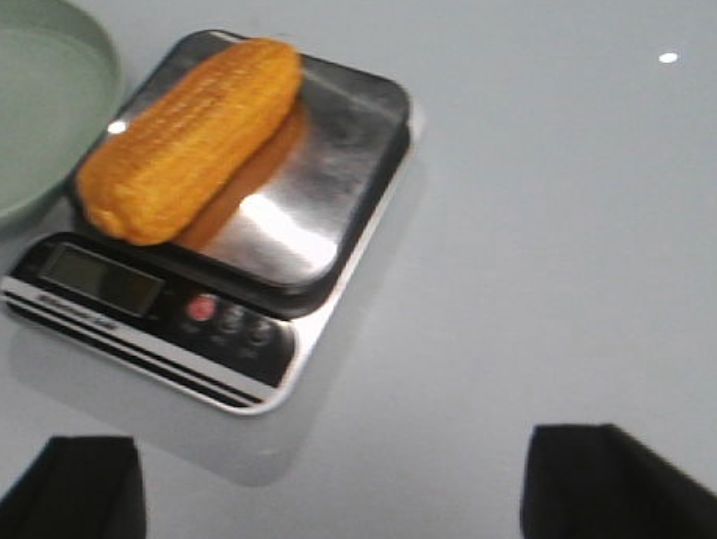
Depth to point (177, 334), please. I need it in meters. 0.331
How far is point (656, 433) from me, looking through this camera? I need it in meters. 0.338
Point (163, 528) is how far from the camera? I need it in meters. 0.310
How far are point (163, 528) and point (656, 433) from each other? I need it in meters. 0.211
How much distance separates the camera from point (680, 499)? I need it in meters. 0.097
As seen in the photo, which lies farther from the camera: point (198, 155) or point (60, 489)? point (198, 155)
